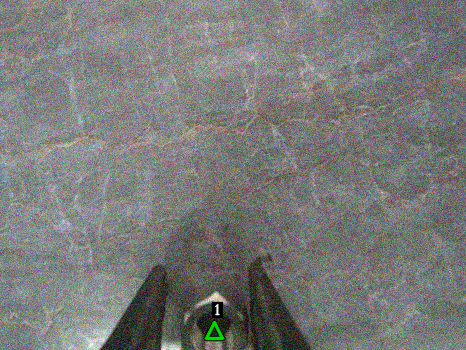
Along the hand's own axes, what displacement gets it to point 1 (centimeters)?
right by 0.4 cm, down by 1.5 cm and back by 0.8 cm

